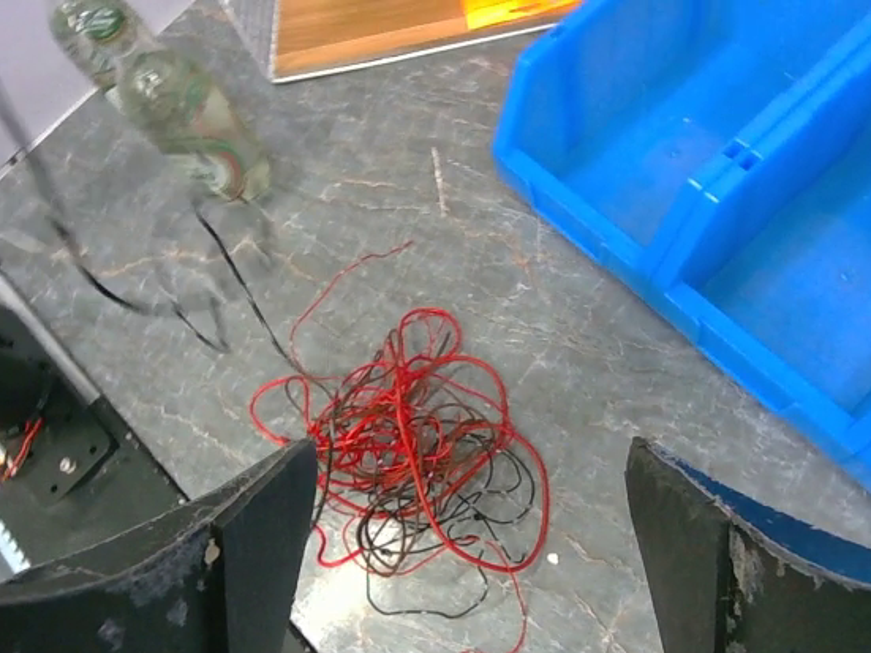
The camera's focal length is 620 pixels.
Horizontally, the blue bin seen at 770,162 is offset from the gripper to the right.
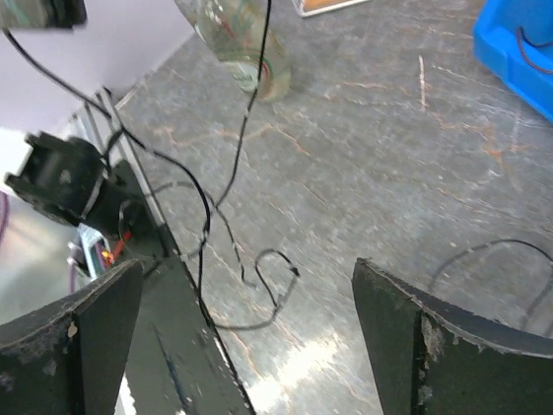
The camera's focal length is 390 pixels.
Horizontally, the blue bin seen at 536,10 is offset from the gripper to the right.
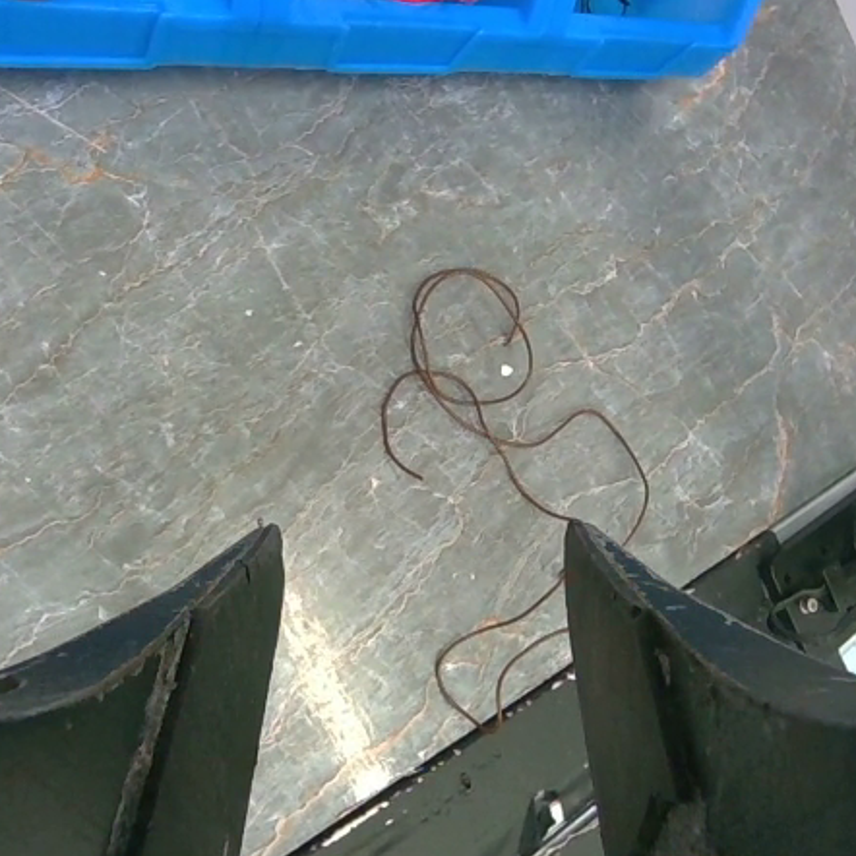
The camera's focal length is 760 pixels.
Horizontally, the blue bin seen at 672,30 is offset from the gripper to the right.
